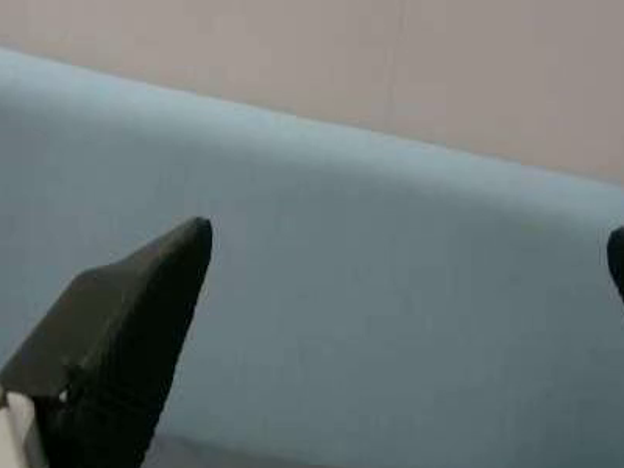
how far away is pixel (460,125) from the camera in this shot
43.5 cm
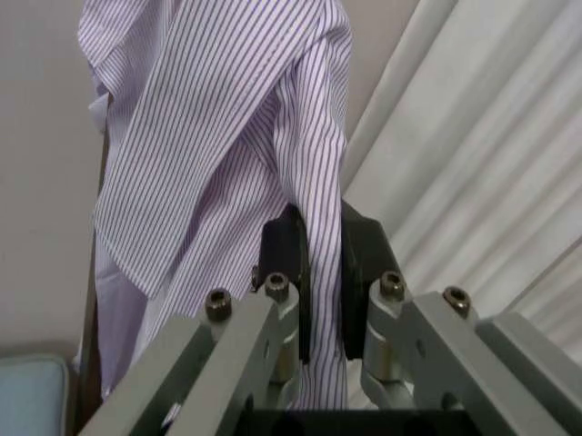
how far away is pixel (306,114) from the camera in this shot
11.7 cm
